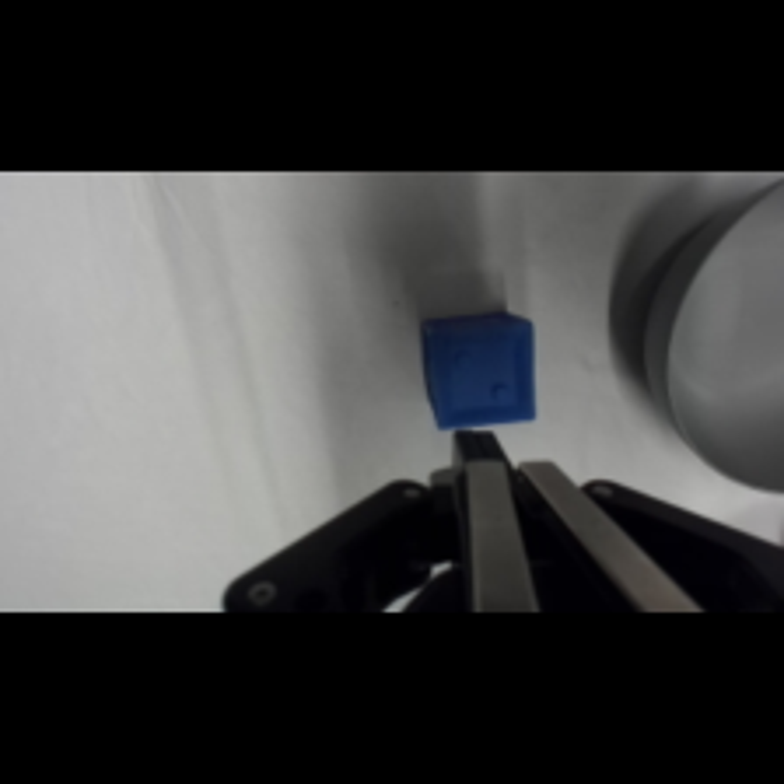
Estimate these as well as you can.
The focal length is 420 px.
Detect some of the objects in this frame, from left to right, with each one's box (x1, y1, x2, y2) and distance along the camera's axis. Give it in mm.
1. blue cube: [424, 315, 536, 430], 237 mm
2. gray bowl: [648, 186, 784, 494], 276 mm

